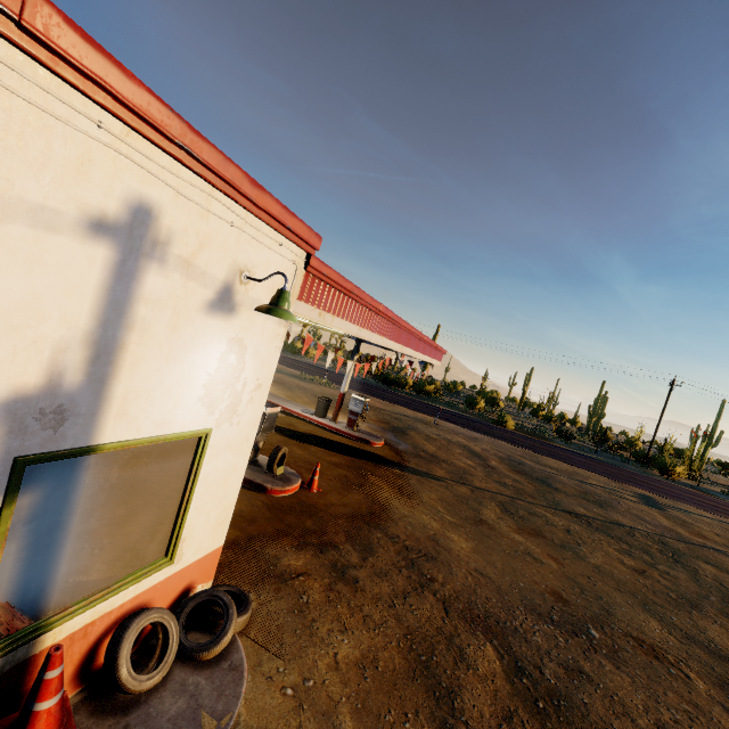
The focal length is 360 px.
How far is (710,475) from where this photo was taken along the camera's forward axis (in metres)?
42.7

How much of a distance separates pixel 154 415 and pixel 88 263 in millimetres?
1401

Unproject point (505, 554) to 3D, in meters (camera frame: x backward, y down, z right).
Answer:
(-8.97, 4.67, 3.46)

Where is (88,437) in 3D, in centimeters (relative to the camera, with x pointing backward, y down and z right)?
(-276, 56, -209)

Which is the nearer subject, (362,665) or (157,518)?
(157,518)

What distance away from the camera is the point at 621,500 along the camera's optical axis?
17.1m

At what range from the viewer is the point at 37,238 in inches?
83.6

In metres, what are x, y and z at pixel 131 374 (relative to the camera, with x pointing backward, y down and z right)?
(-2.93, 0.08, -1.87)

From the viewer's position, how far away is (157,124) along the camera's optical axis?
246 cm

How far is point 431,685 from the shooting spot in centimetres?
467

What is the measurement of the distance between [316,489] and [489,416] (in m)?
32.1

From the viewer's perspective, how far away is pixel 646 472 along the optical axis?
3031 centimetres

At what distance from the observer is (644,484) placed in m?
22.8

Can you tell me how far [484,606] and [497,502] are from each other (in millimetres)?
6369

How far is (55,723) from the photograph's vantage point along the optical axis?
8.86 ft

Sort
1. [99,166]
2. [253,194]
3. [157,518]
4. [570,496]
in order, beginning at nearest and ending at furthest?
[99,166] < [253,194] < [157,518] < [570,496]

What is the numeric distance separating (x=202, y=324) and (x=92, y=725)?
3.67 m

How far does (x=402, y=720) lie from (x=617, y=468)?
2935cm

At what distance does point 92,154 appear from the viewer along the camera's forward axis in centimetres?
225

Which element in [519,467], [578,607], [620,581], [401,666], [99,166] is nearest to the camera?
[99,166]

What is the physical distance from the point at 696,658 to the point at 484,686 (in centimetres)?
519

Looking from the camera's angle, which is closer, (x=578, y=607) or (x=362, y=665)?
(x=362, y=665)
